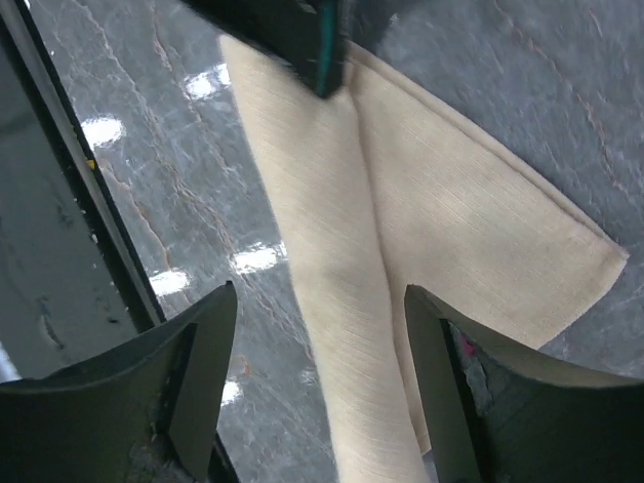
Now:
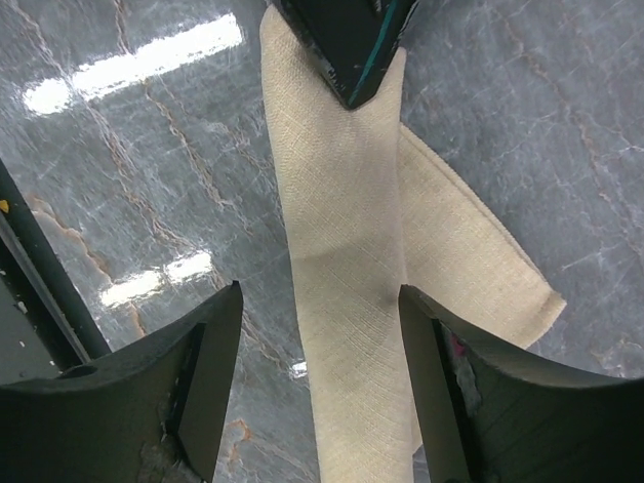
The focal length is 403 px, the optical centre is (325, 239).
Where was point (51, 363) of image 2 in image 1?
[112, 283]
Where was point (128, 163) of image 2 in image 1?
[160, 134]
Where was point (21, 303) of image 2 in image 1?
[94, 235]
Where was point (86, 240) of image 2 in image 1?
[133, 192]
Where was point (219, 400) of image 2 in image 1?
on the gripper
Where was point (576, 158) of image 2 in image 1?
[581, 142]
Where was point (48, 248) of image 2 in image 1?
[110, 196]
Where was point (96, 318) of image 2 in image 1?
[140, 255]
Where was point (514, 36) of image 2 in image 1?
[502, 10]
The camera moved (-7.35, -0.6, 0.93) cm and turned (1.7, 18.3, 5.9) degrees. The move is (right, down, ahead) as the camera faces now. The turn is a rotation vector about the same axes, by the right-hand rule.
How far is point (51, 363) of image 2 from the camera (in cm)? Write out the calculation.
In image 1: (112, 283)
Lens distortion: small
Without the rotation = (112, 283) rotated by (-1.7, -18.3, -5.9) degrees = (-87, 345)
Disparity in x = -87 - 51 = -138 px
Pixels from centre = -87 - 325 = -412 px
Depth = (focal length * move right - pixels from centre * move ahead) / disparity = (403 * (-7.35) - (-412) * 0.93) / (-138) = (-2962.05 - (-383.16)) / (-138) = -2578.89 / (-138) = 18.7 cm
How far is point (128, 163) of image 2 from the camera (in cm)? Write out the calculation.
In image 1: (160, 134)
Lens distortion: small
Without the rotation = (160, 134) rotated by (-1.7, -18.3, -5.9) degrees = (-30, 154)
Disparity in x = -30 - 128 = -158 px
Pixels from centre = -30 - 325 = -355 px
Depth = (focal length * move right - pixels from centre * move ahead) / disparity = (403 * (-7.35) - (-355) * 0.93) / (-158) = (-2962.05 - (-330.15)) / (-158) = -2631.9 / (-158) = 16.7 cm
